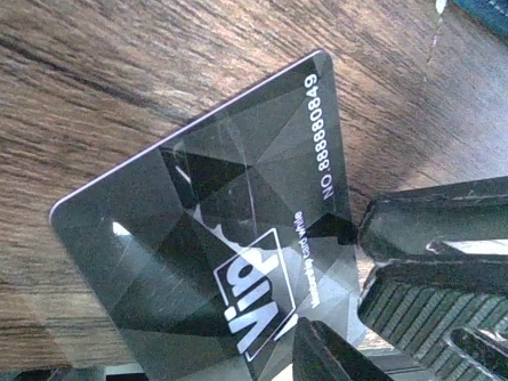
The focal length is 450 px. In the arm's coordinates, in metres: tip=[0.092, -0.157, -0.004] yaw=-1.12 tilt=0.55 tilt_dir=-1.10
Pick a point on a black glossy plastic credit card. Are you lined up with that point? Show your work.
Black glossy plastic credit card: pixel (210, 241)
Going straight down, the gripper lands at: (199, 348)
Offset right in the image ~ 0.000 m
Offset up in the image ~ 0.029 m
Image right, in the arm's axes = (cos(yaw), sin(yaw)) = (cos(-1.12), sin(-1.12)) = (0.436, -0.900)
Image up, in the arm's axes = (-sin(yaw), cos(yaw)) = (0.900, 0.436)
Move = offset right * image right + offset up * image up = 0.000 * (0.436, -0.900) + 0.029 * (0.900, 0.436) = (0.026, 0.013) m
Goal = tip + move = (0.092, -0.157) + (0.026, 0.013) = (0.118, -0.144) m
Length of the move = sqrt(0.026**2 + 0.013**2) = 0.029 m
Lined up (within 0.02 m)? 0.029 >= 0.02, so no
